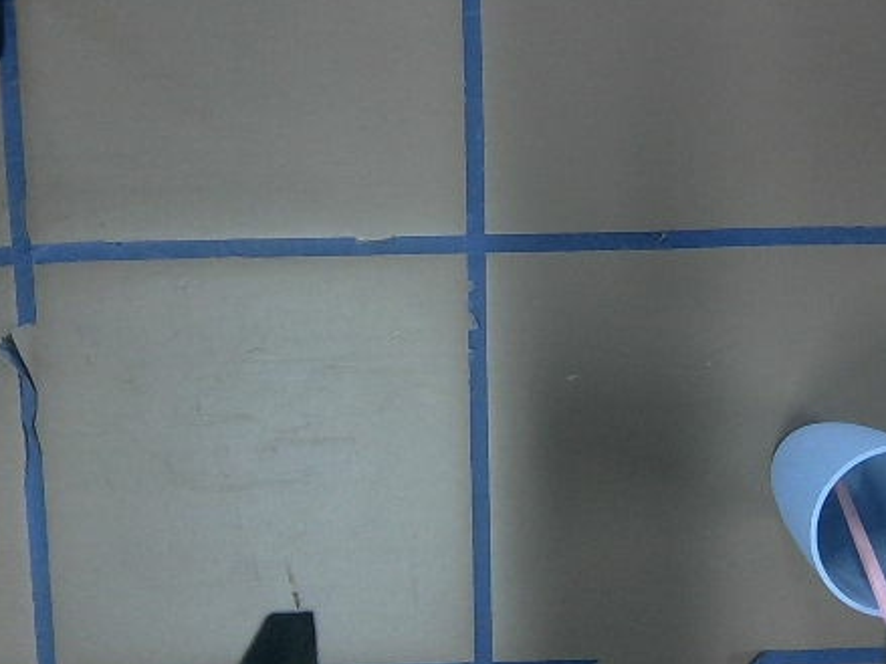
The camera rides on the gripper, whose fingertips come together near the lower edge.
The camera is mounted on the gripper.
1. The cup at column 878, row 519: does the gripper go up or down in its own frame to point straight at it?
down
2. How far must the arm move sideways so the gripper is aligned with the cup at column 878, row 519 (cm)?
right 17.7
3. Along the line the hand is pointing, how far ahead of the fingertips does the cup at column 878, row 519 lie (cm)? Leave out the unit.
32.8
